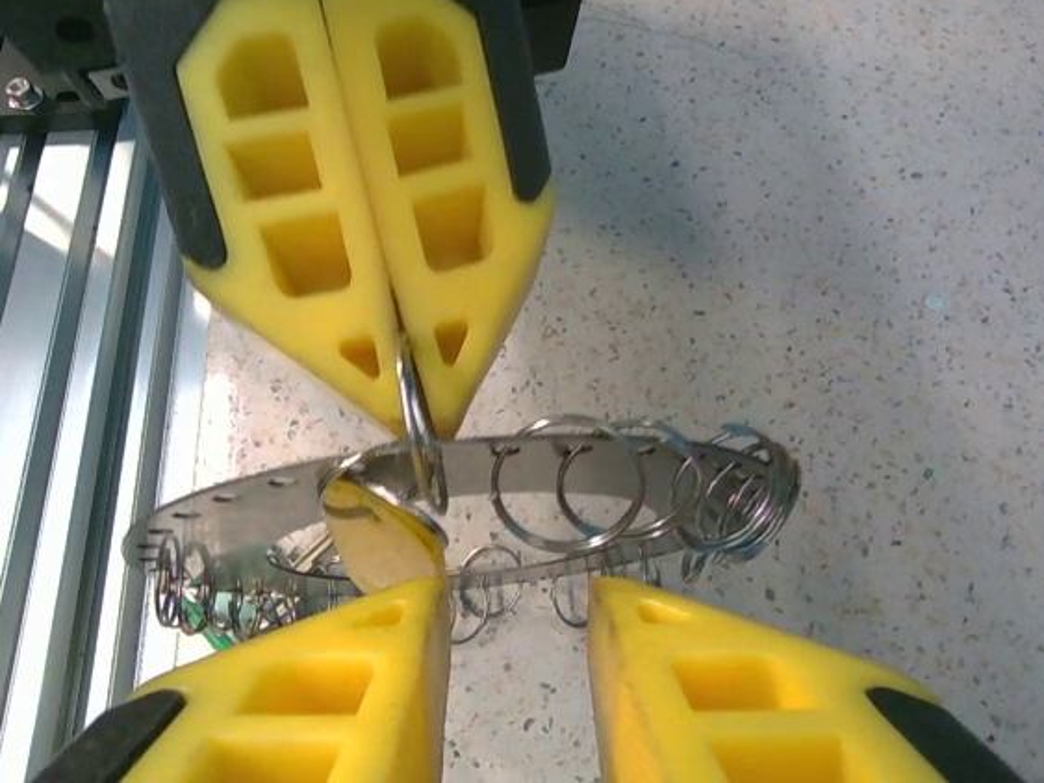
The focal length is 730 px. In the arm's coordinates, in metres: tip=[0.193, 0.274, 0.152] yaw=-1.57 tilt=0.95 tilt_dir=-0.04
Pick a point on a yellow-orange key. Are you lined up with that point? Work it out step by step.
Yellow-orange key: at (371, 533)
Going straight down, the gripper lands at: (493, 679)
Gap right in the picture ≈ -0.022 m
Gap up in the picture ≈ 0.014 m
Picture right, in the arm's axes = (cos(yaw), sin(yaw)) = (cos(-1.57), sin(-1.57)) = (0.001, -1.000)
Picture up, in the arm's axes = (-sin(yaw), cos(yaw)) = (1.000, 0.001)
Move = gap right × picture right + gap up × picture up = -0.022 × (0.001, -1.000) + 0.014 × (1.000, 0.001) = (0.014, 0.022) m
New position = tip + move = (0.193, 0.274) + (0.014, 0.022) = (0.207, 0.296) m
Length of the move = √(0.014² + 0.022²) = 0.026 m
Lined up (within 0.02 m)? 0.026 ≥ 0.02, so no
